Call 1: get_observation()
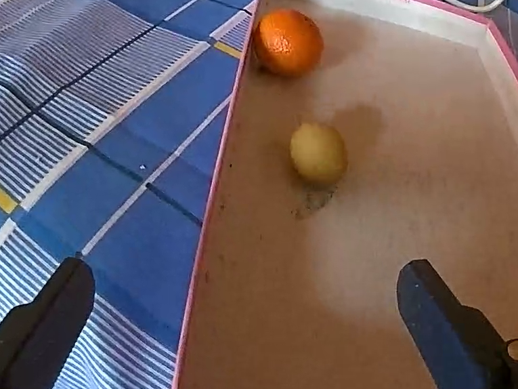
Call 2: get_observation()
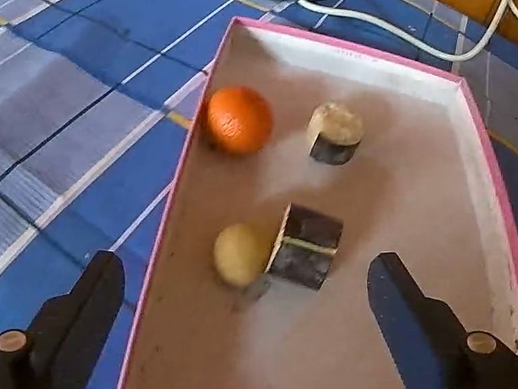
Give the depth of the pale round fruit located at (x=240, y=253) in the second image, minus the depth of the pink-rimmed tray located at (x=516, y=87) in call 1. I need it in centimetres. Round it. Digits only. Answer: -7
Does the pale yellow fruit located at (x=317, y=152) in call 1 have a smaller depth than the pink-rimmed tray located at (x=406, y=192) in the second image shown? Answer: Yep.
